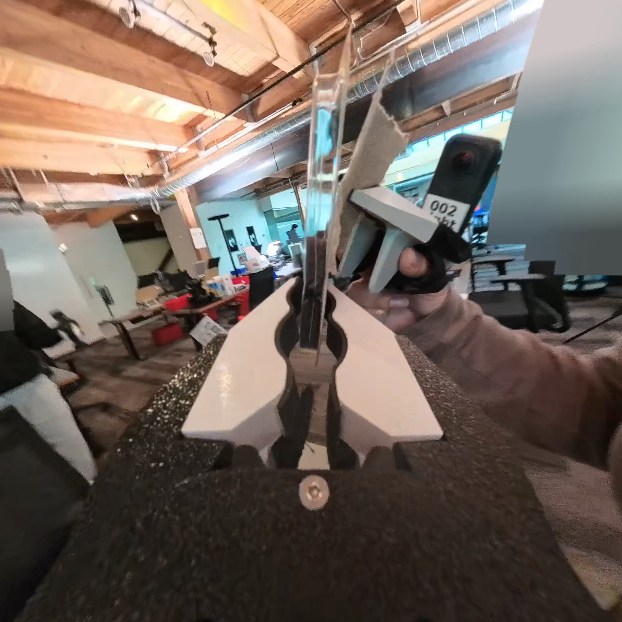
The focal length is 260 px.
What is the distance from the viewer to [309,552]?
0.139 ft

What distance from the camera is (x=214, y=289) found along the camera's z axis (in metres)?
3.194

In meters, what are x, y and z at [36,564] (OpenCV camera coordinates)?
(-0.723, 0.667, 0.687)

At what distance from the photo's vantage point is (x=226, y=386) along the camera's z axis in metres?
0.075

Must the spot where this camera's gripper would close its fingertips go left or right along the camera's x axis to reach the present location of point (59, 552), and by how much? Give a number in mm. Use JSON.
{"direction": "left", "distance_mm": 703}

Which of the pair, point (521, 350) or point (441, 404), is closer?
point (441, 404)

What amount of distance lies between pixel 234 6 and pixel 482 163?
10.957ft

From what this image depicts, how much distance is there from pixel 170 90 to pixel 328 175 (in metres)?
4.209

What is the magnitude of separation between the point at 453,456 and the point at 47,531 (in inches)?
46.16

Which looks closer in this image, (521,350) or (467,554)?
(467,554)

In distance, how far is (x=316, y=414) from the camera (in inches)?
75.10

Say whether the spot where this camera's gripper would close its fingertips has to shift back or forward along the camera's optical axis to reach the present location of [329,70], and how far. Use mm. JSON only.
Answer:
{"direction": "forward", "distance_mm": 3250}

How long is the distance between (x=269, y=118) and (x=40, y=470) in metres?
4.686

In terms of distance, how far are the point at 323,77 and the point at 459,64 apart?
422.5 cm

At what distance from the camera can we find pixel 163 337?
4.571 metres

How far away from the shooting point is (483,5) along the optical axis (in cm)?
232.1

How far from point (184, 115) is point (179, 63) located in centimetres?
121.7

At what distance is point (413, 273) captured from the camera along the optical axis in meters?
0.178

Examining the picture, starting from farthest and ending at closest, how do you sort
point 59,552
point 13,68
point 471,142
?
point 13,68 → point 59,552 → point 471,142

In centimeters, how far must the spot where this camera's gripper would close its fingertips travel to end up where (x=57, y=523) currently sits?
113.3

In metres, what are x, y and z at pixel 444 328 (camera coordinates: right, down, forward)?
(0.117, 0.015, 0.228)

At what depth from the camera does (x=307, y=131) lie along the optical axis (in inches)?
159.58

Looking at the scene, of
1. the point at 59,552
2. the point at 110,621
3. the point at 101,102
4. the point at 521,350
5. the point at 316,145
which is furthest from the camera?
the point at 101,102

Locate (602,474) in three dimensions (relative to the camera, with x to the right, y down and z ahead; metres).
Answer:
(1.276, 0.718, 1.144)

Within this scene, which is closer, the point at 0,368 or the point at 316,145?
the point at 316,145

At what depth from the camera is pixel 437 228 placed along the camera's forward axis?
16.0cm

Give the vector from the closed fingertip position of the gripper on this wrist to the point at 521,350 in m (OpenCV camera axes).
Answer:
(0.200, 0.053, 0.097)
